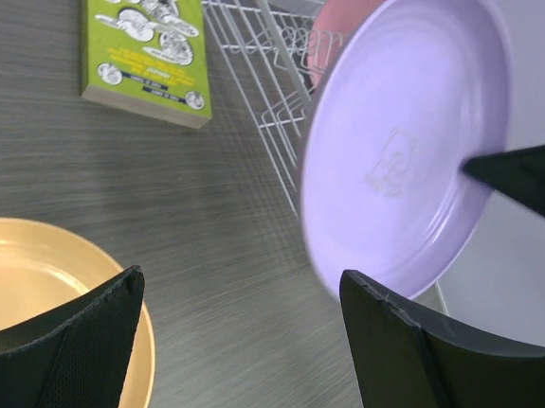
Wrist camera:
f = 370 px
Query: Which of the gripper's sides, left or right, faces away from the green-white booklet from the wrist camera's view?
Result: right
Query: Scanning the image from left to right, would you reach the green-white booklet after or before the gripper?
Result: before
